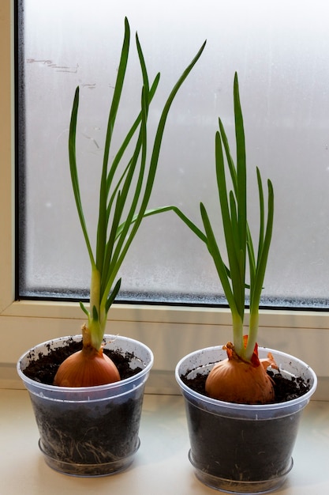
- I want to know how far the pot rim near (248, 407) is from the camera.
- 71.5 centimetres.
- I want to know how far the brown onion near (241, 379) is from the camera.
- 74.1 centimetres.
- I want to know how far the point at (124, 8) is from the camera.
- 88.8 centimetres.
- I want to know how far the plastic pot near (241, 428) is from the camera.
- 72.0 centimetres.
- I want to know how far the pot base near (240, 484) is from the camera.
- 73.7 centimetres.
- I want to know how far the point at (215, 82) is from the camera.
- 89.5 centimetres.
